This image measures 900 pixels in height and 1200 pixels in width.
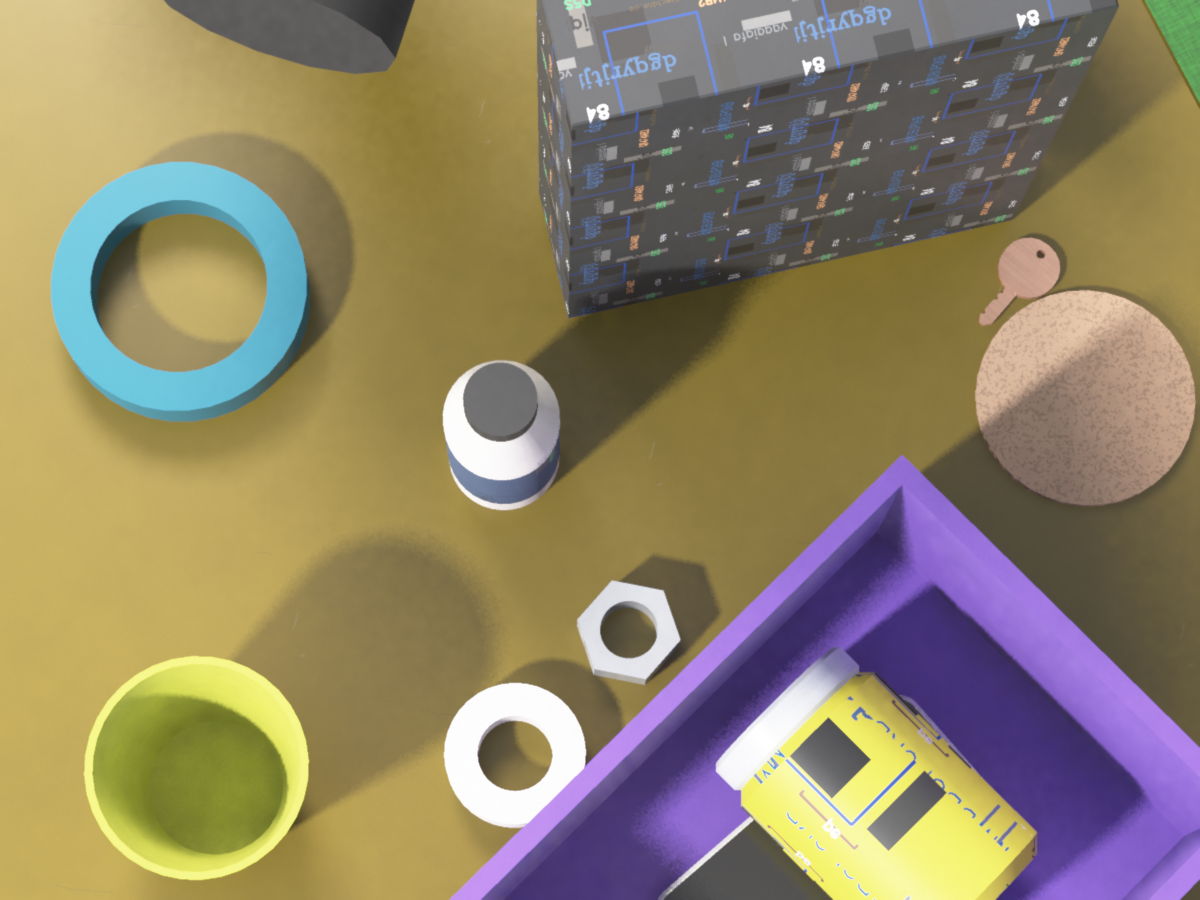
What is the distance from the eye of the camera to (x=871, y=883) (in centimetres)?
146.4

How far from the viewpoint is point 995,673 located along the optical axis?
1550mm

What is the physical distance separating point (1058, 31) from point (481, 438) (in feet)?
0.994

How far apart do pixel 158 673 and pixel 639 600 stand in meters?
0.210

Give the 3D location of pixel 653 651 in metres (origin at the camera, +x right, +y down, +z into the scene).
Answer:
(0.023, 0.085, 1.532)

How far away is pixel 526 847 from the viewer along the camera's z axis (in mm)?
1417

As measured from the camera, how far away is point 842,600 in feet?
5.101

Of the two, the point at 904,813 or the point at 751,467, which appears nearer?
the point at 904,813

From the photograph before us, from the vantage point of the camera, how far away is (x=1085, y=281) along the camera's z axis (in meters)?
1.585

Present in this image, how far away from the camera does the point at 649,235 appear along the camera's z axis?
1463mm

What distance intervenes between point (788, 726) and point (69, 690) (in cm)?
31.3

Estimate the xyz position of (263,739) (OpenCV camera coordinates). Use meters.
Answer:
(-0.143, 0.123, 1.539)

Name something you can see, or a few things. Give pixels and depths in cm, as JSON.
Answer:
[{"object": "nut", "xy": [634, 600], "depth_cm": 153.6}, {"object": "cup", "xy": [196, 768], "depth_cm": 153.7}]

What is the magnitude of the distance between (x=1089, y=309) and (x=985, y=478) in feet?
0.287

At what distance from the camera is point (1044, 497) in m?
1.566

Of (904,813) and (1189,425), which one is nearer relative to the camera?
(904,813)

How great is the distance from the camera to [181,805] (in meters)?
1.534
